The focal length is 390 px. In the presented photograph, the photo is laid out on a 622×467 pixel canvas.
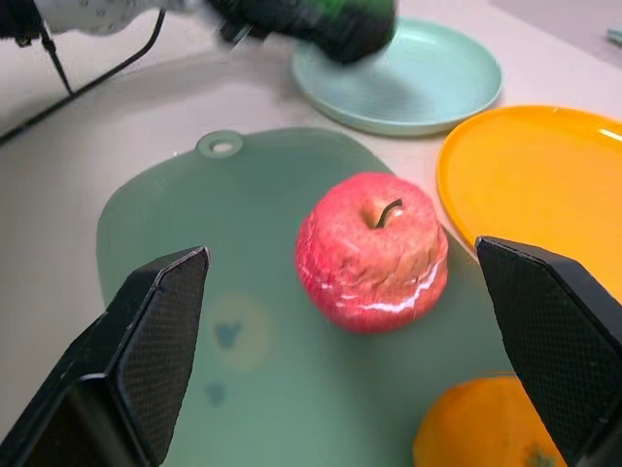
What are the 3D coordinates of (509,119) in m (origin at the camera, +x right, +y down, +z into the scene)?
(0.176, -0.098, 0.327)

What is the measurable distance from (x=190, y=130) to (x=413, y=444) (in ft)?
0.906

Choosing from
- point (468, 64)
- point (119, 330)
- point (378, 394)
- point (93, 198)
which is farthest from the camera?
point (468, 64)

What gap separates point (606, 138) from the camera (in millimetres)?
306

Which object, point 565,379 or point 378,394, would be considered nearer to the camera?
point 565,379

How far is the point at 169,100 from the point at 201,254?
29.7 centimetres

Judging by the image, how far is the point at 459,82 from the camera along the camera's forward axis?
1.187 feet

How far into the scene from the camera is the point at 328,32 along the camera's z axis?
0.254 meters

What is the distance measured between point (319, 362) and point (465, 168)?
7.34 inches

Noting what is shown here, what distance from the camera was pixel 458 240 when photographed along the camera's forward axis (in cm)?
25.0

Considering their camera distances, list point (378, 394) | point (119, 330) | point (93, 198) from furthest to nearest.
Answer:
1. point (93, 198)
2. point (378, 394)
3. point (119, 330)

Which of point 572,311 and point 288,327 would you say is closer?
point 572,311

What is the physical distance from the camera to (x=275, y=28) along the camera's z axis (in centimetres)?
27.1

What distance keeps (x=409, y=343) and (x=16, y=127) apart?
353mm

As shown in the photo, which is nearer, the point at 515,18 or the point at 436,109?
the point at 436,109

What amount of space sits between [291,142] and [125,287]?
0.255m

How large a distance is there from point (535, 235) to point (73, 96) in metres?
0.396

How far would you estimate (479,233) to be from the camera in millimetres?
253

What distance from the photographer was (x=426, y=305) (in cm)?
18.9

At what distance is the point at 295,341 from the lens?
0.680 feet

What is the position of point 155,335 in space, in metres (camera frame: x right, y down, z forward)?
(-0.027, 0.018, 0.068)

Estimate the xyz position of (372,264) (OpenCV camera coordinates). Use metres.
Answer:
(0.030, 0.014, 0.171)

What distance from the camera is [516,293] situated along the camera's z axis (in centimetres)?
8.3
